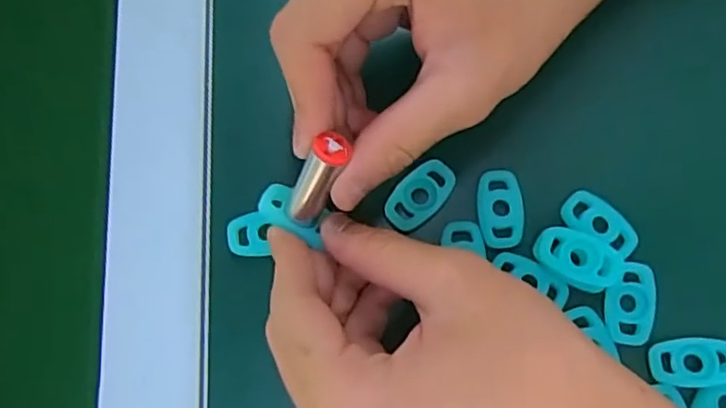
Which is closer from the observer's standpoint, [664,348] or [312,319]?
[312,319]

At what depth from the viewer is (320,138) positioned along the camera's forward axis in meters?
0.213

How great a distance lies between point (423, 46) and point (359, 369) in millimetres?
106

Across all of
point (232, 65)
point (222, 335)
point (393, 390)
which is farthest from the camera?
point (232, 65)

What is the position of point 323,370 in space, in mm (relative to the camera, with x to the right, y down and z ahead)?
(-11, 48, 183)

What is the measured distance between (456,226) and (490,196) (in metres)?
0.019

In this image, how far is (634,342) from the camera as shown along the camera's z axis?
24.5 cm

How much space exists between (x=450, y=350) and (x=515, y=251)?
8.6 centimetres

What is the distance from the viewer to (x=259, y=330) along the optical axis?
0.355 m

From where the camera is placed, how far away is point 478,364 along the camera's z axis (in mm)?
180

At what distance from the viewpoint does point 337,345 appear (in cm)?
18.8

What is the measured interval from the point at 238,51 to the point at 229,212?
100mm

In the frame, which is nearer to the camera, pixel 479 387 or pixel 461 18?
pixel 479 387

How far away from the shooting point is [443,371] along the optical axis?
0.179m

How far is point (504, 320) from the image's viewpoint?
18.9 cm

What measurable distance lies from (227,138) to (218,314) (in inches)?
4.31

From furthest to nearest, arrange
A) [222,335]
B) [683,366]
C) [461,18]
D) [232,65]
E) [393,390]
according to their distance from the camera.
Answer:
[232,65]
[222,335]
[683,366]
[461,18]
[393,390]

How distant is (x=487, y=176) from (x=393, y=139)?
0.213ft

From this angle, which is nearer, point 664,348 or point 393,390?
point 393,390

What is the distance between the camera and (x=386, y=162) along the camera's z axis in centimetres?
21.7

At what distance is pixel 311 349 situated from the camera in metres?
0.187

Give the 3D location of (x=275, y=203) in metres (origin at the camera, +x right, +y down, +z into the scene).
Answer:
(-0.033, 0.000, 0.237)

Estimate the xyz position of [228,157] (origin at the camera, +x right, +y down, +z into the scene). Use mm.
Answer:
(-84, -29, 393)
